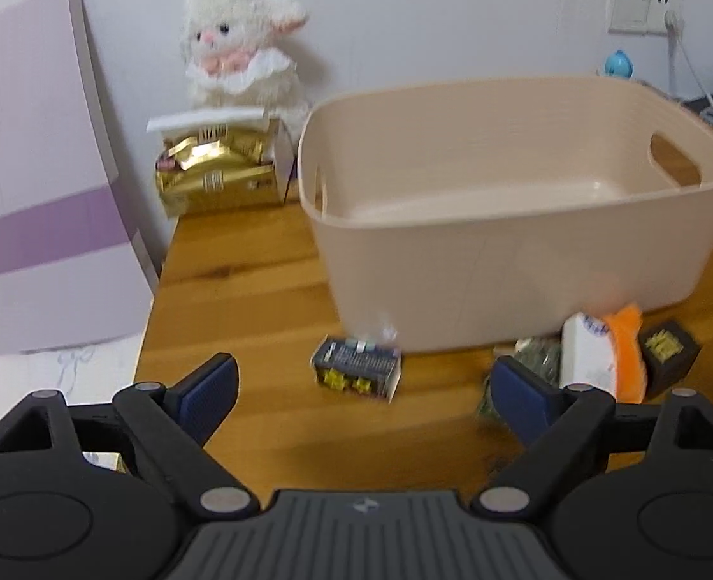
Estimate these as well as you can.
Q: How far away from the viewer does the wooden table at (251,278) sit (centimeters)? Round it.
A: about 39 centimeters
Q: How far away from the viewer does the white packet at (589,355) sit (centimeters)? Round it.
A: about 24 centimeters
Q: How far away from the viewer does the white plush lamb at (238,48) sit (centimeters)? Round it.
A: about 47 centimeters
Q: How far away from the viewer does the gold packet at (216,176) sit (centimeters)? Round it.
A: about 44 centimeters
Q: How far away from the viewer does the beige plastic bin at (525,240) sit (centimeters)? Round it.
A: about 23 centimeters
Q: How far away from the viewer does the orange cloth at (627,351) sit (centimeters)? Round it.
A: about 24 centimeters
